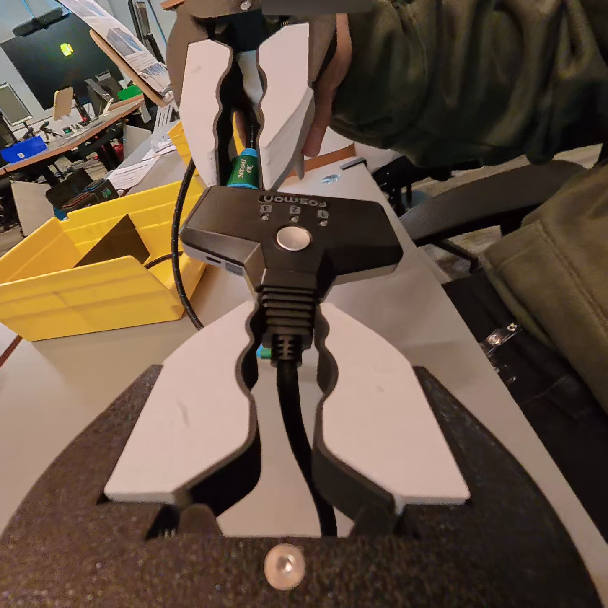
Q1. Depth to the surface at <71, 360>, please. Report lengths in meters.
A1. 0.416 meters

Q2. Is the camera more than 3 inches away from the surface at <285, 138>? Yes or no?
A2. Yes

